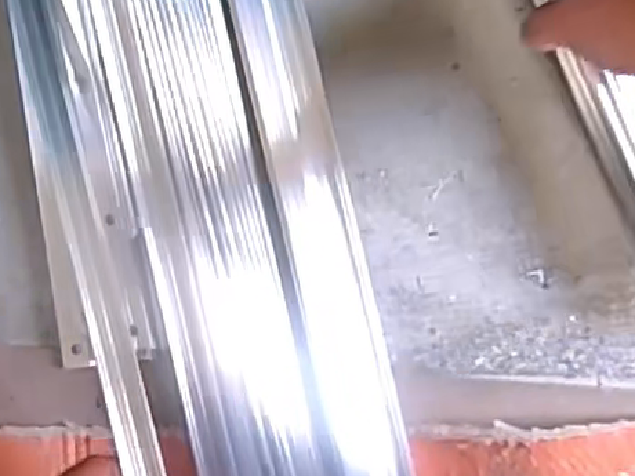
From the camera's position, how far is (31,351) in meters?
0.458

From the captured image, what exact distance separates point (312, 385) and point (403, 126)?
0.489 feet

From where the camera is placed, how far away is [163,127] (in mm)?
429

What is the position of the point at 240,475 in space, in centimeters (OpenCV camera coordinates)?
(-4.1, 12.4, 45.9)

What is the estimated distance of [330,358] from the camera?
0.459m

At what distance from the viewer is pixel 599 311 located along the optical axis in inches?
20.16

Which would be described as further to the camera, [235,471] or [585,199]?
[585,199]

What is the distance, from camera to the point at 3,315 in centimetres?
45.7

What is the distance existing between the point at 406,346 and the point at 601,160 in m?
0.146

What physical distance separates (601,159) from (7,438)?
352 millimetres

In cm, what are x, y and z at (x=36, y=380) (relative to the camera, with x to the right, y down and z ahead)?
(-15.1, 7.7, 45.7)

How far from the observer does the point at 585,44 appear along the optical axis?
0.401m

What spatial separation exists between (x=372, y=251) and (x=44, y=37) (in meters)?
0.207

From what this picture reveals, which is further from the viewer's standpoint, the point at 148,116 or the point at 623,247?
the point at 623,247

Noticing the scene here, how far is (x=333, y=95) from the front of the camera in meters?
0.471

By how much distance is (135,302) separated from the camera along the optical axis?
44.3 centimetres

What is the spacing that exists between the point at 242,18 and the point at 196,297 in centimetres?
14.3

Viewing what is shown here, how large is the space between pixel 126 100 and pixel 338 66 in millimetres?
118

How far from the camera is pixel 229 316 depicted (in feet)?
1.463

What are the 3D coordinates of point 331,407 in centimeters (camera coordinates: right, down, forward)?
(0.6, 8.7, 45.8)

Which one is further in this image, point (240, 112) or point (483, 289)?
point (483, 289)
